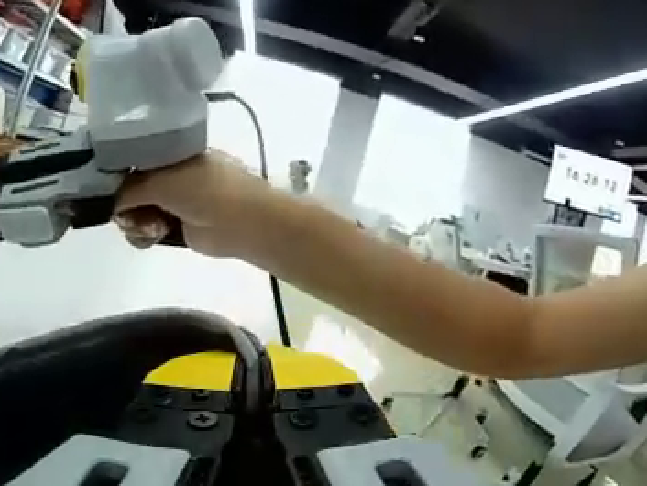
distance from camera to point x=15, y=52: 203 cm
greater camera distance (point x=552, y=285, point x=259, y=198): point x=552, y=285
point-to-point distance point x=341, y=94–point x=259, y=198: 522 cm
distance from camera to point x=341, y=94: 502 cm
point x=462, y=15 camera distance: 295 cm
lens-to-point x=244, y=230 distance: 20 cm
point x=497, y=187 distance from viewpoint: 543 cm
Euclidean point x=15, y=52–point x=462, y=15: 392 cm
